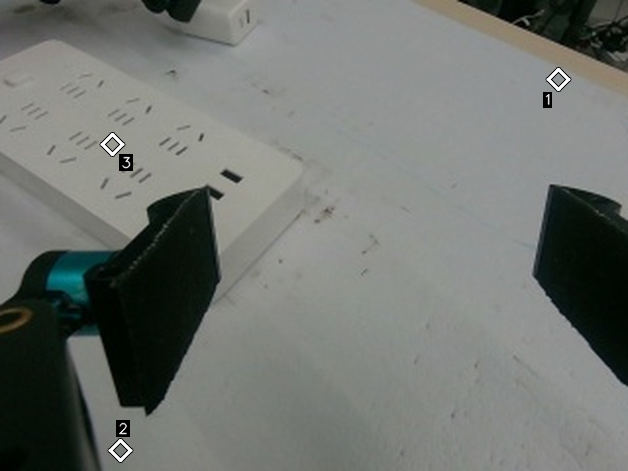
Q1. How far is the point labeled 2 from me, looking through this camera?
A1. 6.8 in.

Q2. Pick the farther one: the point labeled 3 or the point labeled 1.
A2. The point labeled 1.

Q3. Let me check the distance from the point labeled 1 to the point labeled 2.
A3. 15.2 in.

